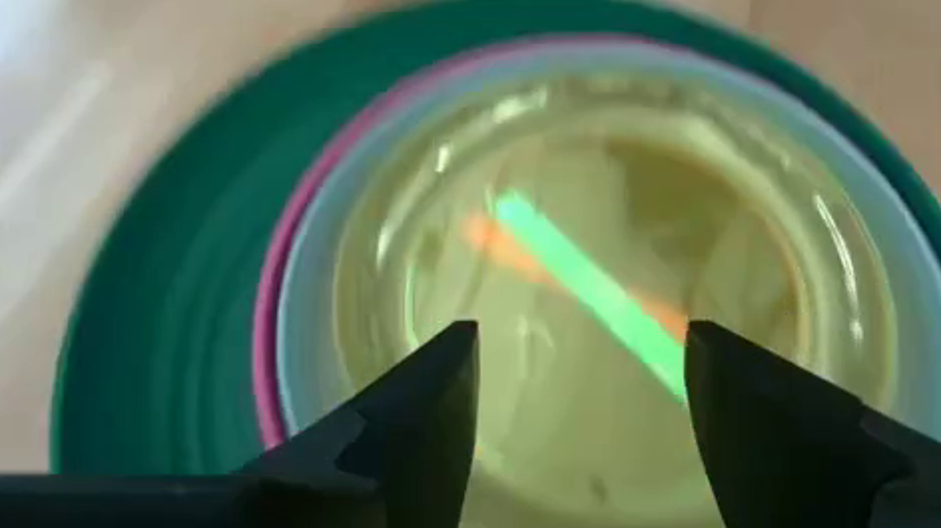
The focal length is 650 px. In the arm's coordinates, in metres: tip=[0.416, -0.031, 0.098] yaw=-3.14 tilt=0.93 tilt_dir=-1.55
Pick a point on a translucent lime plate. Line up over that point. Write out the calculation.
Translucent lime plate: at (617, 269)
Where the gripper would land: (564, 474)
Error right in the image ≈ 0.019 m
Error up in the image ≈ 0.065 m
Image right, in the arm's axes = (cos(yaw), sin(yaw)) = (cos(-3.14), sin(-3.14)) = (-1.000, -0.002)
Image up, in the arm's axes = (-sin(yaw), cos(yaw)) = (0.002, -1.000)
Move = error right × image right + error up × image up = 0.019 × (-1.000, -0.002) + 0.065 × (0.002, -1.000) = (-0.019, -0.065) m
Target = tip + move = (0.416, -0.031) + (-0.019, -0.065) = (0.397, -0.096) m
Length of the move = √((-0.019)² + (-0.065)²) = 0.068 m
Already lined up (within 0.02 m)? 0.068 ≥ 0.02, so no
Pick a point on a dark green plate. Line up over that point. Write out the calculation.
Dark green plate: at (154, 347)
Where the gripper would land: (564, 474)
Error right in the image ≈ -0.121 m
Error up in the image ≈ 0.032 m
Image right, in the arm's axes = (cos(yaw), sin(yaw)) = (cos(-3.14), sin(-3.14)) = (-1.000, -0.002)
Image up, in the arm's axes = (-sin(yaw), cos(yaw)) = (0.002, -1.000)
Move = error right × image right + error up × image up = -0.121 × (-1.000, -0.002) + 0.032 × (0.002, -1.000) = (0.121, -0.032) m
Target = tip + move = (0.416, -0.031) + (0.121, -0.032) = (0.537, -0.063) m
Length of the move = √(0.121² + (-0.032)²) = 0.125 m
Already lined up (within 0.02 m)? 0.125 ≥ 0.02, so no
